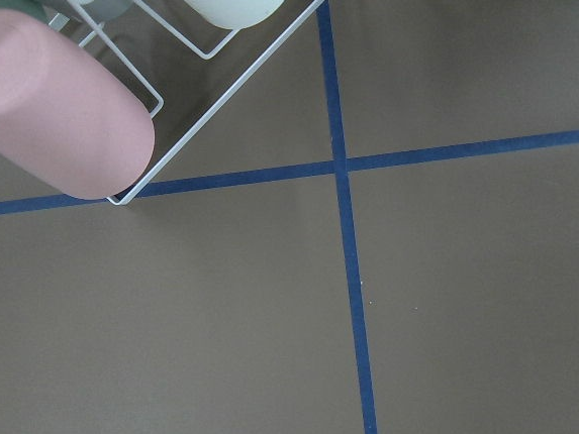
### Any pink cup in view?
yes

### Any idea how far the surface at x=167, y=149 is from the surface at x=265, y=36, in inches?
4.4 inches or so.

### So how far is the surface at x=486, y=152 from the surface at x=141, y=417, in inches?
~13.2 inches

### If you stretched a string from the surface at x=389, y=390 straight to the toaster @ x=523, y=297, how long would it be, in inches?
This photo doesn't show any toaster.

